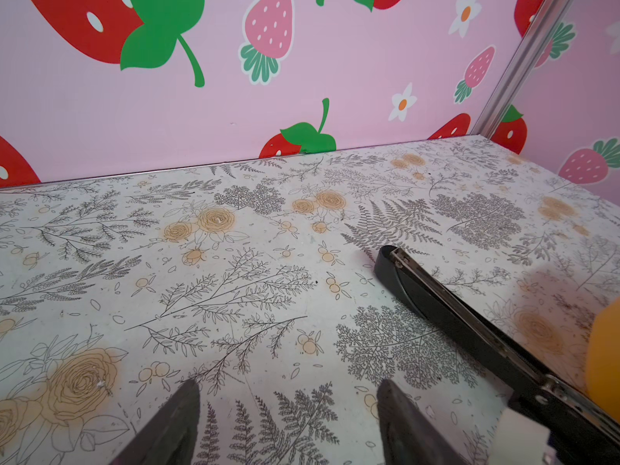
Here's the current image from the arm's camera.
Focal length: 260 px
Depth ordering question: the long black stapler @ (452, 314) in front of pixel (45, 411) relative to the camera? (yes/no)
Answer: no
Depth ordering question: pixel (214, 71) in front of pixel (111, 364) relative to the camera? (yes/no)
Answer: no
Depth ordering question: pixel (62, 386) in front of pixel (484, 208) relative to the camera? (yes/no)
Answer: yes
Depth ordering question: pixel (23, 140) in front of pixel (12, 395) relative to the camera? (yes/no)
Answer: no
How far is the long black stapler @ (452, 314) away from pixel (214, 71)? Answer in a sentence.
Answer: distance from the long black stapler @ (452, 314) to pixel (214, 71) is roughly 36.4 centimetres
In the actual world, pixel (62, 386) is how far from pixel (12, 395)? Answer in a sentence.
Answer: The straight-line distance between pixel (62, 386) and pixel (12, 395) is 2.6 centimetres.
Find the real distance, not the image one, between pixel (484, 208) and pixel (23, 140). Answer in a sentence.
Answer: A string stretched from pixel (484, 208) to pixel (23, 140) would measure 58.5 centimetres.
